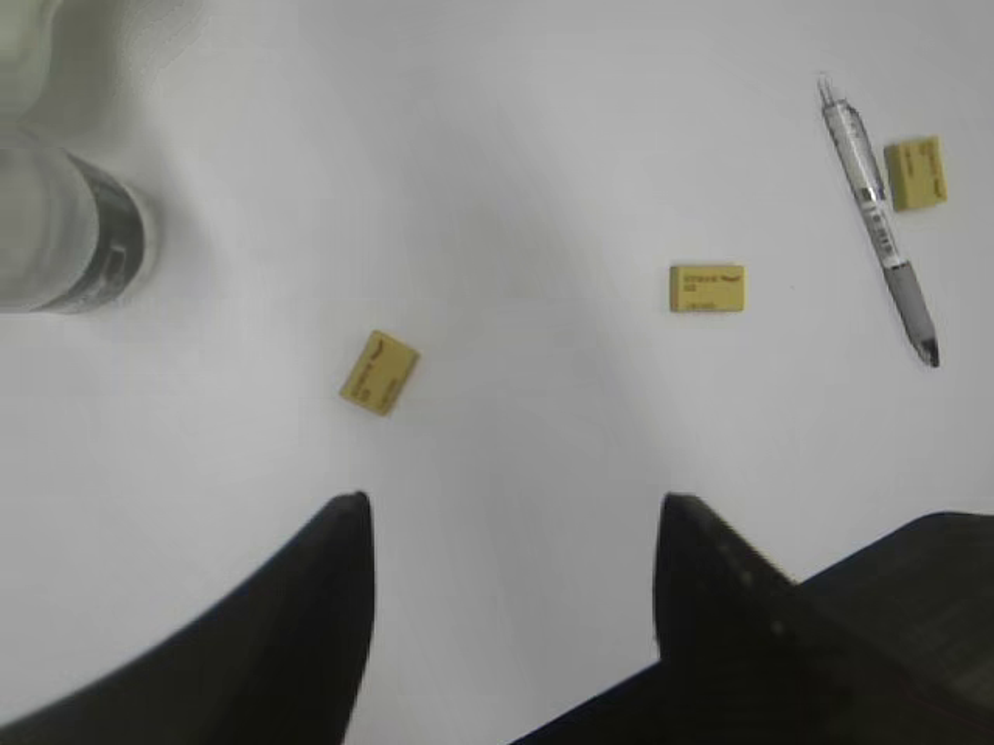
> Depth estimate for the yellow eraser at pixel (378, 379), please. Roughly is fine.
13 inches.
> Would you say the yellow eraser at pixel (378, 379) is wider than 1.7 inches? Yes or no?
No.
